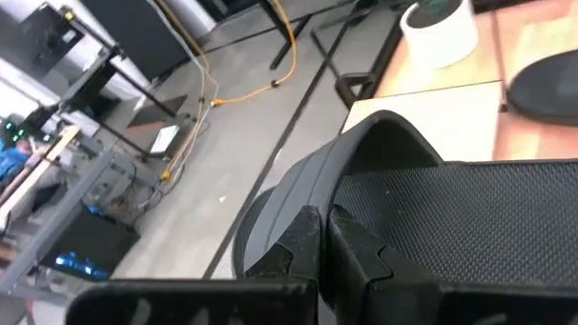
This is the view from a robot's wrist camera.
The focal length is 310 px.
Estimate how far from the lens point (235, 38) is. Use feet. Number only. 14.7
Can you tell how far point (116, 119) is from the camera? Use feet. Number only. 17.2
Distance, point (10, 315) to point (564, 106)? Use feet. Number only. 14.5
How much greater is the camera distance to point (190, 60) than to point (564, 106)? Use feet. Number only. 14.8
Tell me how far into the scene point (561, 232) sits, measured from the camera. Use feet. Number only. 0.4
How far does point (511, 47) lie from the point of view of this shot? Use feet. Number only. 1.4
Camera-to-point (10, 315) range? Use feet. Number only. 10.1
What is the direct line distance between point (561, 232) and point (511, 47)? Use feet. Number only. 1.4
